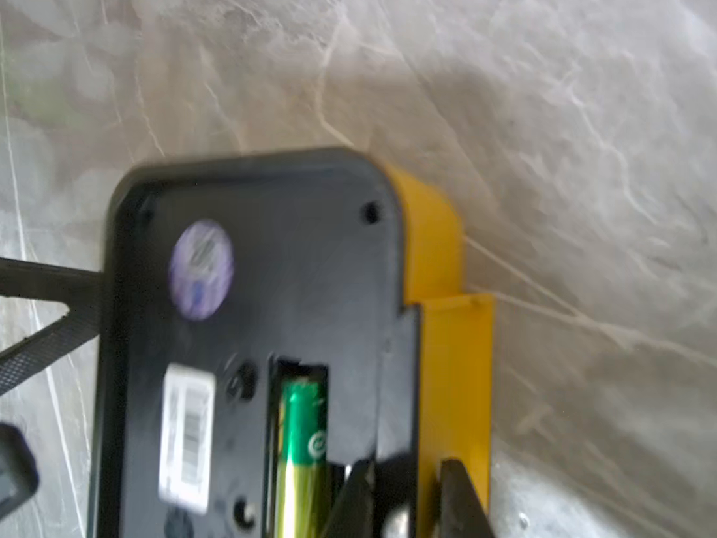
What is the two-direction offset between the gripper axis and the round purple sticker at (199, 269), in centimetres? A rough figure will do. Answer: Left 6 centimetres, up 3 centimetres.
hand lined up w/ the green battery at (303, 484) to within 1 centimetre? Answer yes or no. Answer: No.
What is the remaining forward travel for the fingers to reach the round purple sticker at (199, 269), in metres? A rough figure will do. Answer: Roughly 0.04 metres.
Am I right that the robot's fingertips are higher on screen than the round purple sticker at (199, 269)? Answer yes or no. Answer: No.
